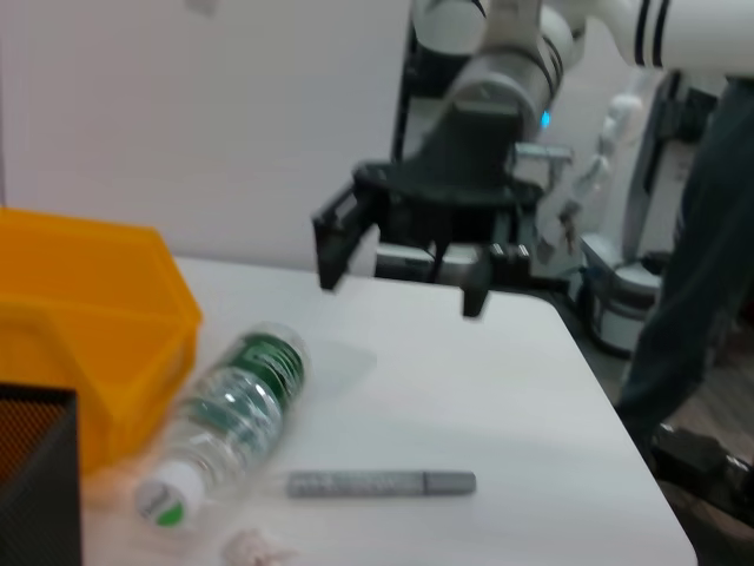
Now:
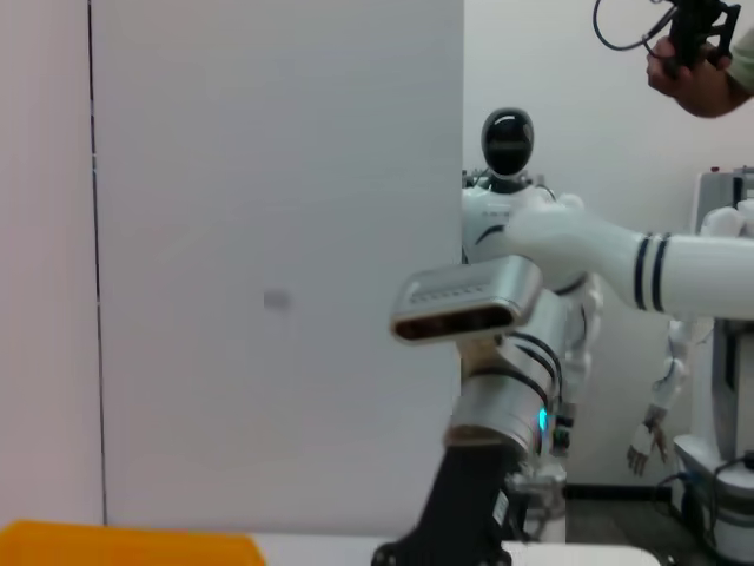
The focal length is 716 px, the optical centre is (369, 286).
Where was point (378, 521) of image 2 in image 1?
[295, 254]
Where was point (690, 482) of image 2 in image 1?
[589, 276]
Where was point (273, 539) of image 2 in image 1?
[186, 259]
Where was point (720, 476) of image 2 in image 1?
[618, 272]
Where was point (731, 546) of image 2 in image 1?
[613, 334]
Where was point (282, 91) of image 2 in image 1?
out of view
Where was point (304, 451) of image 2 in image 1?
[223, 175]
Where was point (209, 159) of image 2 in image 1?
out of view
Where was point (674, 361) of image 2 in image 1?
[600, 158]
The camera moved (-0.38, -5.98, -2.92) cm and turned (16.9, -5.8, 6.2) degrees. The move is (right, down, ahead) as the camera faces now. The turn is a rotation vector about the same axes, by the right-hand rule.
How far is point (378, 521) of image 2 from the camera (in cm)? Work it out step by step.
Same point in image 1: (295, 254)
Lens distortion: small
Without the rotation = (295, 254) rotated by (-16.9, 5.8, -6.2) degrees = (376, 473)
Parallax in y = 473 - 521 = -48 px
Pixels from centre = 473 - 286 = 187 px
Depth = (focal length * move down - pixels from centre * move ahead) / parallax = (716 * (-5.98) - 187 * (-2.92)) / (-48) = (-4281.68 - (-546.04)) / (-48) = -3735.64 / (-48) = 77.8 cm
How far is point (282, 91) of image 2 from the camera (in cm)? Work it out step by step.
Same point in image 1: out of view, so can't triangulate
Depth: about 76.1 cm
